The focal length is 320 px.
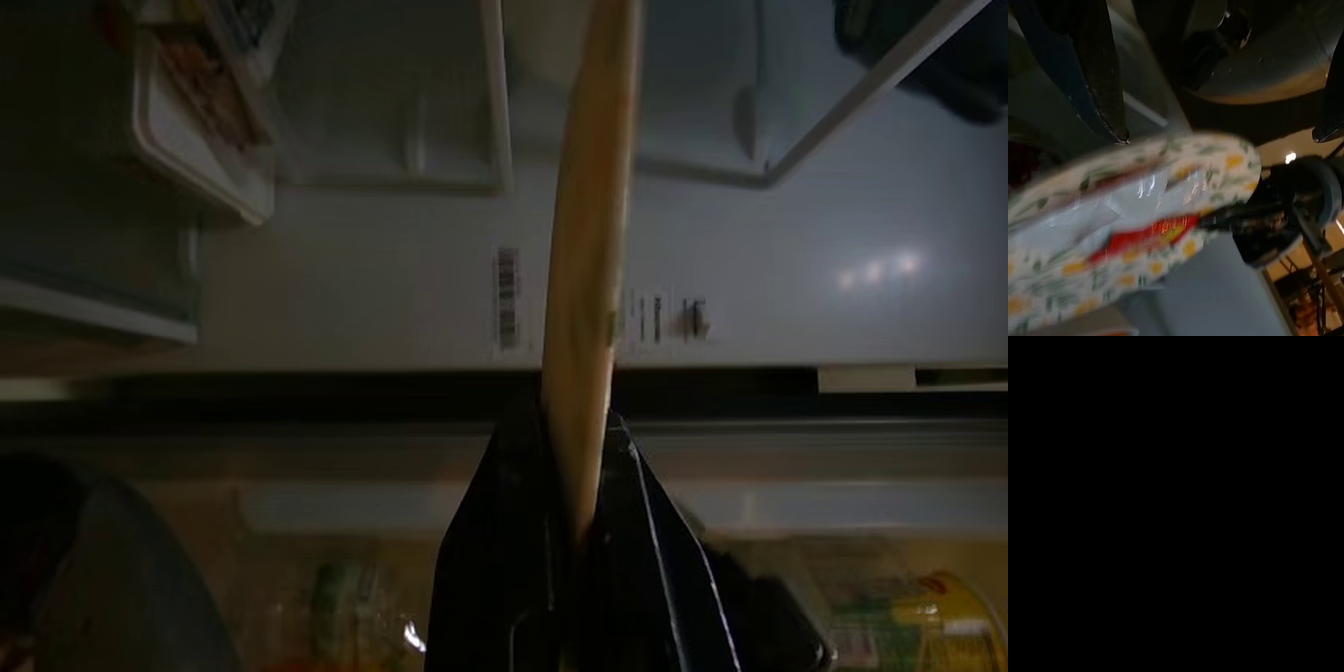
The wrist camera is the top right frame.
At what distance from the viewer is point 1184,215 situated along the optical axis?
0.725ft

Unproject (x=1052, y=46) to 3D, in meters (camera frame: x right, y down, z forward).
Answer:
(-0.027, -0.026, 0.070)

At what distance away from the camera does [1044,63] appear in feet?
0.25

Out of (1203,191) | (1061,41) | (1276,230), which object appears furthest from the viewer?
(1276,230)

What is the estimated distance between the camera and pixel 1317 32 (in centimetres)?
32.4

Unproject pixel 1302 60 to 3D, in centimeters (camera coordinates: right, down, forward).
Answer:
(14.2, -12.0, 34.7)

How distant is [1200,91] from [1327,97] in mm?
424

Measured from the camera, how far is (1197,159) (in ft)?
0.58

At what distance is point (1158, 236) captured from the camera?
0.751ft

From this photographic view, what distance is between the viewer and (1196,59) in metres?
0.51

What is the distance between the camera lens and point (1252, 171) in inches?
8.34

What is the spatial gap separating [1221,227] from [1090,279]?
11.0 cm

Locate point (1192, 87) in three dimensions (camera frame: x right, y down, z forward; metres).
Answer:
(0.028, -0.133, 0.522)

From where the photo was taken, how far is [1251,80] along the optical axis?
1.362 ft

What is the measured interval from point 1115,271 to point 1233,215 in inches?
4.13

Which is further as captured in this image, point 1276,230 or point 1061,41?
point 1276,230

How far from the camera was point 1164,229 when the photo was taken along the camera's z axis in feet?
0.74

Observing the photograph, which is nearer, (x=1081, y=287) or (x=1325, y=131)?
(x=1325, y=131)

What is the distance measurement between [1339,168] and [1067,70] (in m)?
0.25

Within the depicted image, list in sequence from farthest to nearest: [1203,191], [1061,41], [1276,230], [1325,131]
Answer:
1. [1276,230]
2. [1203,191]
3. [1325,131]
4. [1061,41]

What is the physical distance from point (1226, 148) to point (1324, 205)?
0.375 ft

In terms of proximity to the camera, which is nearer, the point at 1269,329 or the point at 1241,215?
the point at 1241,215
